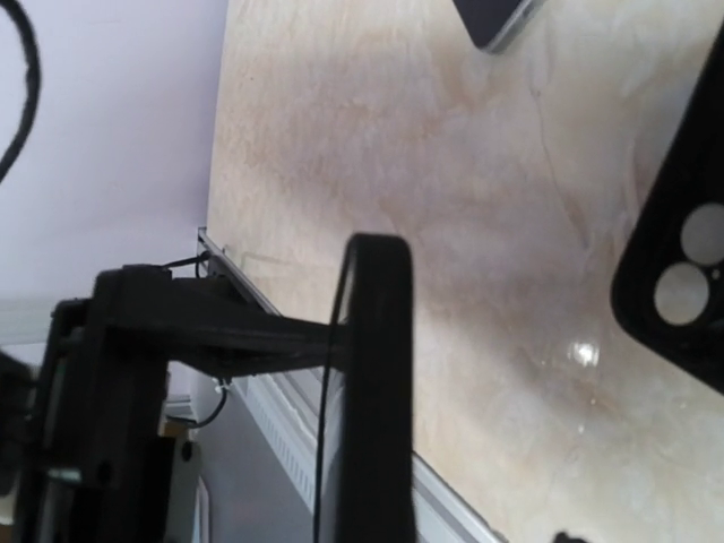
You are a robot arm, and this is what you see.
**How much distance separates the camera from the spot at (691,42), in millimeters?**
approx. 170 mm

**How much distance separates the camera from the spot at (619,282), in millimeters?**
approx. 152 mm

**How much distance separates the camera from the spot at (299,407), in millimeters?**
approx. 477 mm

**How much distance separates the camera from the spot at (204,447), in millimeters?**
approx. 814 mm

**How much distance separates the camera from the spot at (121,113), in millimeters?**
approx. 751 mm

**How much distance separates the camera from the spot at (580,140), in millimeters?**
approx. 217 mm

